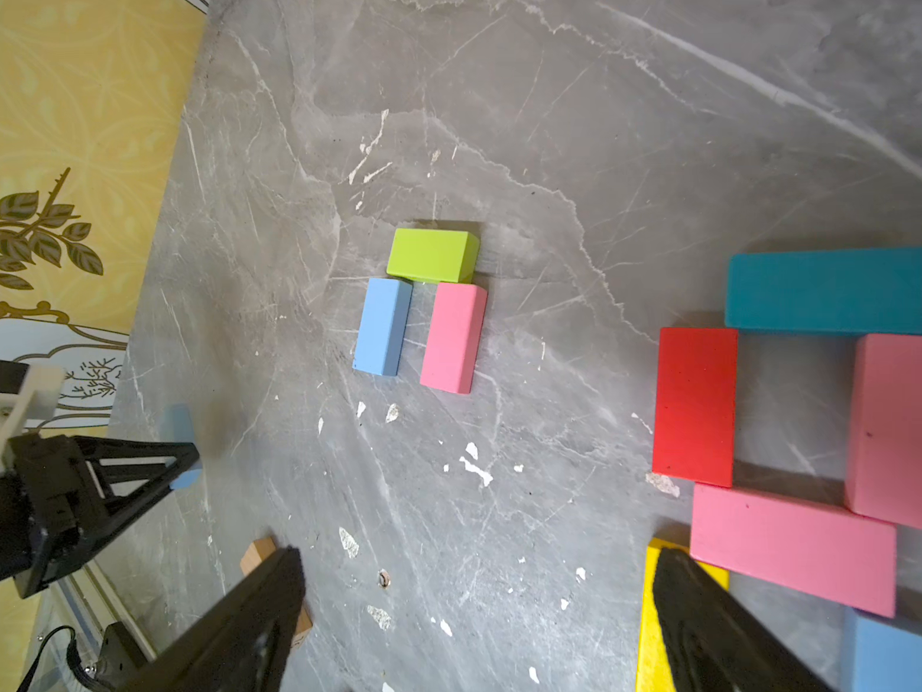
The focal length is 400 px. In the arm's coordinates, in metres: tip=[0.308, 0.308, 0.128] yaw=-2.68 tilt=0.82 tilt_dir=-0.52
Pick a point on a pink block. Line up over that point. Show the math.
Pink block: pixel (798, 543)
Spot straight below the gripper: (598, 498)
Offset right in the picture ≈ 0.074 m
Offset up in the picture ≈ -0.007 m
Picture right, in the arm's axes = (cos(yaw), sin(yaw)) = (cos(-2.68), sin(-2.68)) = (-0.895, -0.445)
Picture up, in the arm's axes = (-sin(yaw), cos(yaw)) = (0.445, -0.895)
Move = offset right × picture right + offset up × picture up = 0.074 × (-0.895, -0.445) + (-0.007) × (0.445, -0.895) = (-0.069, -0.027) m
Goal = tip + move = (0.308, 0.308) + (-0.069, -0.027) = (0.239, 0.281) m
Distance to move = √((-0.069)² + (-0.027)²) = 0.074 m
Already lined up (within 0.02 m)? 0.074 ≥ 0.02, so no
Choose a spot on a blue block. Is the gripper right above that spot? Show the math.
Blue block: pixel (853, 292)
Spot straight below the gripper: (598, 498)
Offset right in the picture ≈ 0.100 m
Offset up in the picture ≈ 0.078 m
Picture right, in the arm's axes = (cos(yaw), sin(yaw)) = (cos(-2.68), sin(-2.68)) = (-0.895, -0.445)
Picture up, in the arm's axes = (-sin(yaw), cos(yaw)) = (0.445, -0.895)
Move = offset right × picture right + offset up × picture up = 0.100 × (-0.895, -0.445) + 0.078 × (0.445, -0.895) = (-0.055, -0.114) m
Goal = tip + move = (0.308, 0.308) + (-0.055, -0.114) = (0.253, 0.194) m
Distance to move = √((-0.055)² + (-0.114)²) = 0.127 m
Lined up (within 0.02 m)? 0.127 ≥ 0.02, so no
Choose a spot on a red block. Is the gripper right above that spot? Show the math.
Red block: pixel (695, 403)
Spot straight below the gripper: (598, 498)
Offset right in the picture ≈ 0.046 m
Offset up in the picture ≈ 0.041 m
Picture right, in the arm's axes = (cos(yaw), sin(yaw)) = (cos(-2.68), sin(-2.68)) = (-0.895, -0.445)
Picture up, in the arm's axes = (-sin(yaw), cos(yaw)) = (0.445, -0.895)
Move = offset right × picture right + offset up × picture up = 0.046 × (-0.895, -0.445) + 0.041 × (0.445, -0.895) = (-0.023, -0.057) m
Goal = tip + move = (0.308, 0.308) + (-0.023, -0.057) = (0.285, 0.251) m
Distance to move = √((-0.023)² + (-0.057)²) = 0.061 m
Lined up (within 0.02 m)? 0.061 ≥ 0.02, so no
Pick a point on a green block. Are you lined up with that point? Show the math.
Green block: pixel (431, 255)
Spot straight below the gripper: (598, 498)
Offset right in the picture ≈ -0.090 m
Offset up in the picture ≈ 0.129 m
Picture right, in the arm's axes = (cos(yaw), sin(yaw)) = (cos(-2.68), sin(-2.68)) = (-0.895, -0.445)
Picture up, in the arm's axes = (-sin(yaw), cos(yaw)) = (0.445, -0.895)
Move = offset right × picture right + offset up × picture up = -0.090 × (-0.895, -0.445) + 0.129 × (0.445, -0.895) = (0.138, -0.075) m
Goal = tip + move = (0.308, 0.308) + (0.138, -0.075) = (0.446, 0.233) m
Distance to move = √(0.138² + (-0.075)²) = 0.157 m
Lined up (within 0.02 m)? 0.157 ≥ 0.02, so no
